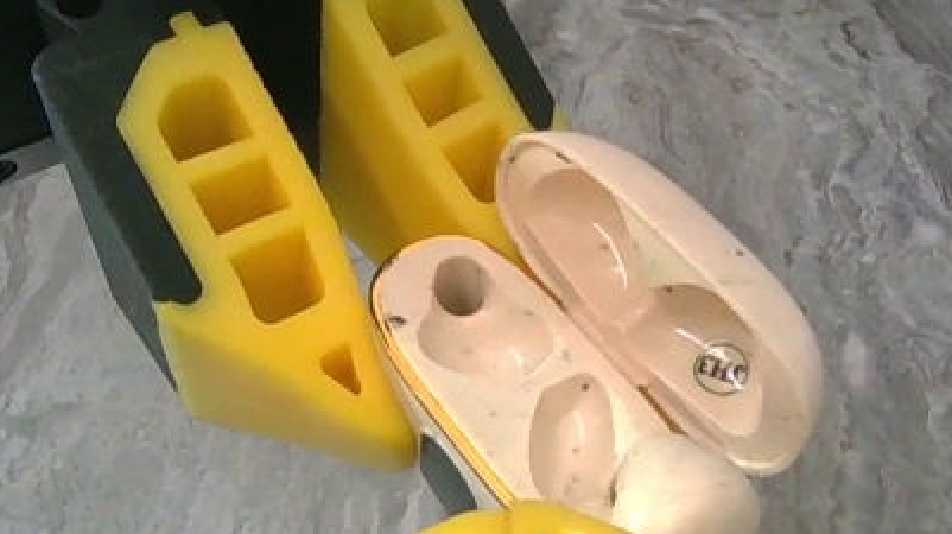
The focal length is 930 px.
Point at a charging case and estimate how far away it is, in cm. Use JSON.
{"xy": [630, 373], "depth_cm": 12.1}
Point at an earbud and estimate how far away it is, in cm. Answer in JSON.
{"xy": [677, 492], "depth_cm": 9.9}
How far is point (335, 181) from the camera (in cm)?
17.1
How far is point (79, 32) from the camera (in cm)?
13.5
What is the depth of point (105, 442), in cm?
35.4
